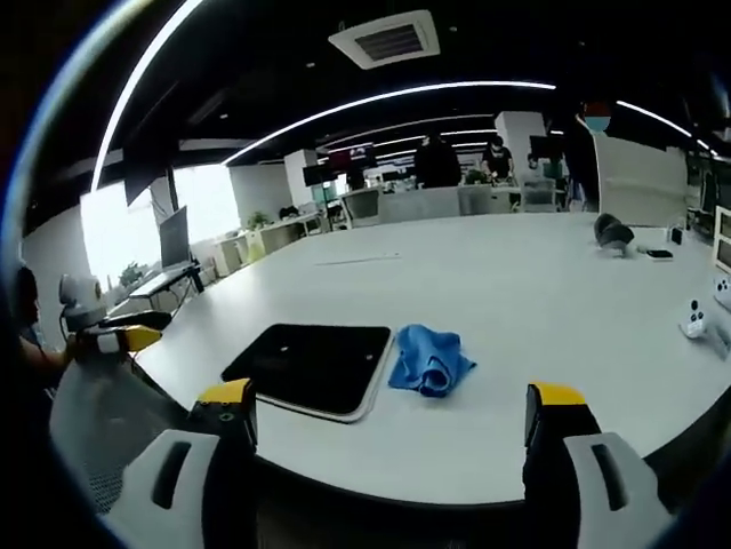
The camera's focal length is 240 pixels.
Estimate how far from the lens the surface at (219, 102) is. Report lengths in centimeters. ~228.3 cm
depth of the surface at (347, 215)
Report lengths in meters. ~2.389 m
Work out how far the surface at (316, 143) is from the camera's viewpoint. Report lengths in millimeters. ~5615 mm
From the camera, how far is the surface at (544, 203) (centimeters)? ~225.6 cm
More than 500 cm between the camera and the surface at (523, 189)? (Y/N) N
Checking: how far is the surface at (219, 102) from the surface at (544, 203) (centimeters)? ~469.5 cm
